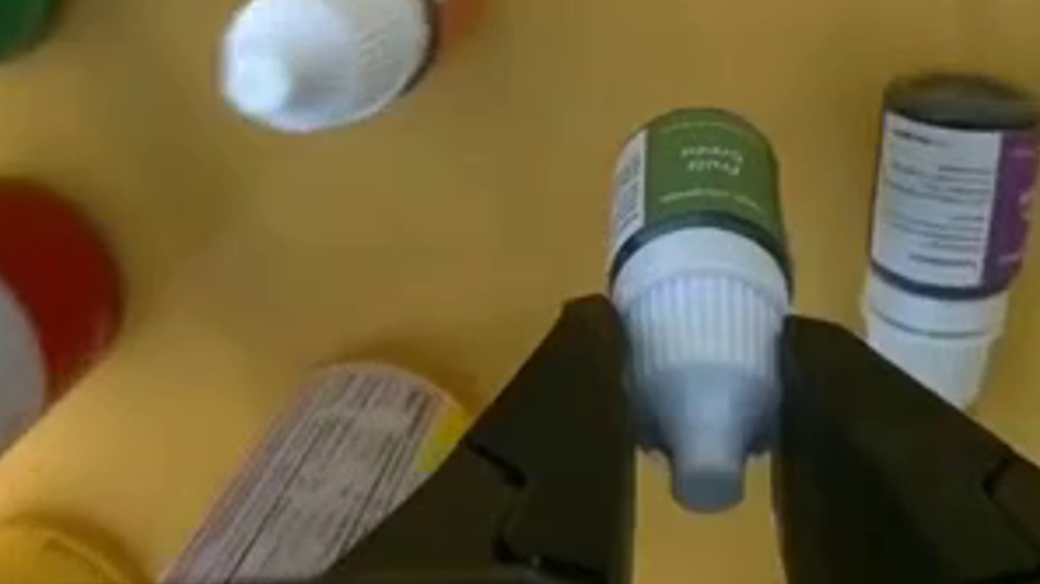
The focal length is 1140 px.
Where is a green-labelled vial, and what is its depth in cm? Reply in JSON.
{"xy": [702, 236], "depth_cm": 10.4}
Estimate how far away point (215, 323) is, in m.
0.173
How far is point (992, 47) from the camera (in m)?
0.143
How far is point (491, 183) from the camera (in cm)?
15.9
